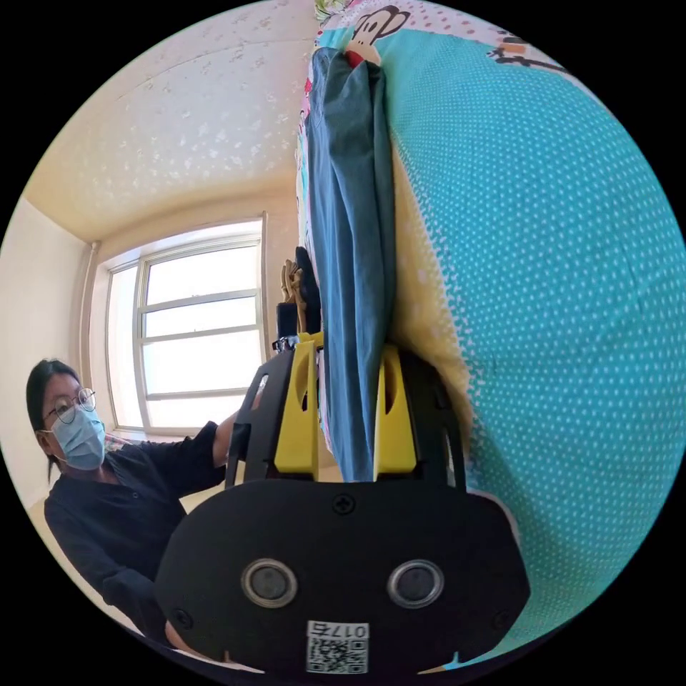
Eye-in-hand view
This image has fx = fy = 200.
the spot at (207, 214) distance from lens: 140.6cm
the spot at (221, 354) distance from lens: 169.3cm
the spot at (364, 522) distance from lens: 4.0cm
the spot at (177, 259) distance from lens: 159.6cm
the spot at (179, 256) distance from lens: 159.0cm
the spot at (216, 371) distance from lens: 168.3cm
